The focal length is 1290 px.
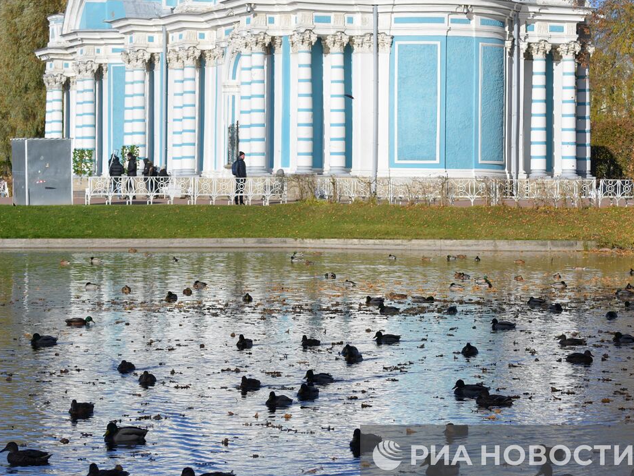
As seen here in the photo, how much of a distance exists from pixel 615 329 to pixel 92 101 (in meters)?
56.7

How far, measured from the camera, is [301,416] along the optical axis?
13.0 meters

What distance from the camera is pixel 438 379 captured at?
14975 mm

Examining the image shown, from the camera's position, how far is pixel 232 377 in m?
15.2

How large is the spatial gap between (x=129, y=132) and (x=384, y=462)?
56.2 meters

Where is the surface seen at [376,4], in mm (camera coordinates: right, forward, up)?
(2369, 51392, 9247)

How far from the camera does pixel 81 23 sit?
71.5m

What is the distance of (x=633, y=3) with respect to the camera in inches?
1559

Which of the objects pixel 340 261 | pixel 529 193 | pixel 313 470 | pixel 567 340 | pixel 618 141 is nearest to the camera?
pixel 313 470

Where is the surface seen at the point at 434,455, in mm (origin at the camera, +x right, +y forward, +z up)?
(1024, 11270, -1901)

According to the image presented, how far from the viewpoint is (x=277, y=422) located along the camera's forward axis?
12.7m

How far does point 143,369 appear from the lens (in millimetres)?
15906

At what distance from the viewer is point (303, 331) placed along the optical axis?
19.4 meters

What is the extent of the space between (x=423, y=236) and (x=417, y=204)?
5.63 metres

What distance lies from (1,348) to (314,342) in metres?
4.21

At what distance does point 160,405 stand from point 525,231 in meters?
27.2

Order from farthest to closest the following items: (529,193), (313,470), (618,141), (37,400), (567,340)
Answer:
(618,141), (529,193), (567,340), (37,400), (313,470)

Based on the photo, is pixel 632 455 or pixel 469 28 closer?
pixel 632 455

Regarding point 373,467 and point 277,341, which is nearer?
point 373,467

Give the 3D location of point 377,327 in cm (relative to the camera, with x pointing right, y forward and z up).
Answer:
(92, 1977, -136)

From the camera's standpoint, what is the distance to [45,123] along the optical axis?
264 feet

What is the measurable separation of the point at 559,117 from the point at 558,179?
7.51 metres

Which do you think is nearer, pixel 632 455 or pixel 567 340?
pixel 632 455
